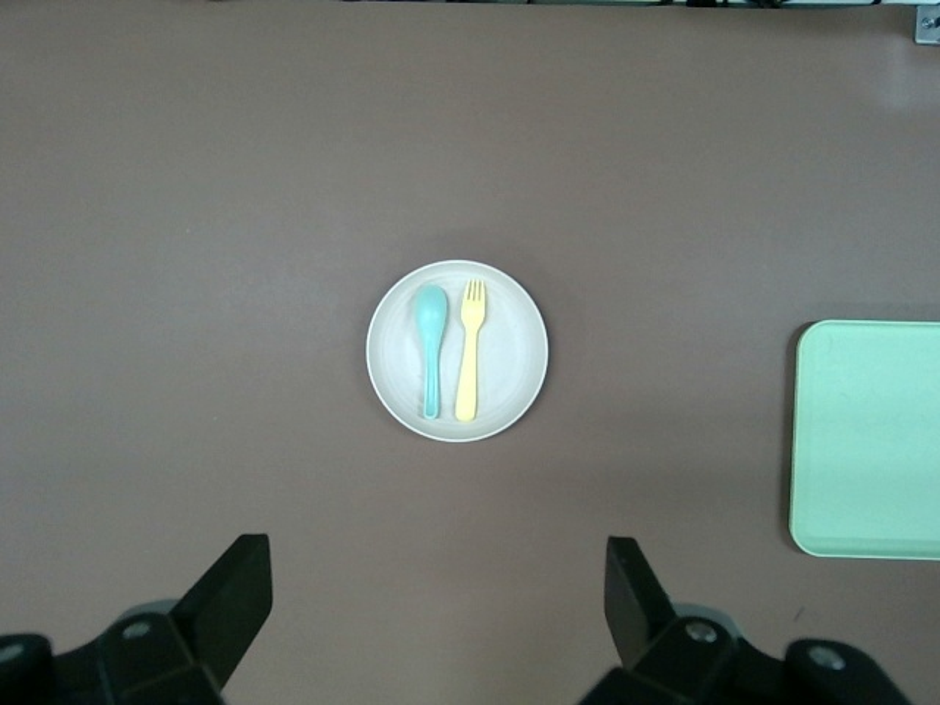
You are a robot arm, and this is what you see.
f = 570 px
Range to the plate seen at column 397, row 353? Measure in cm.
About 64.0 cm.
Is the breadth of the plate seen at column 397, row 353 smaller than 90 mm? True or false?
false
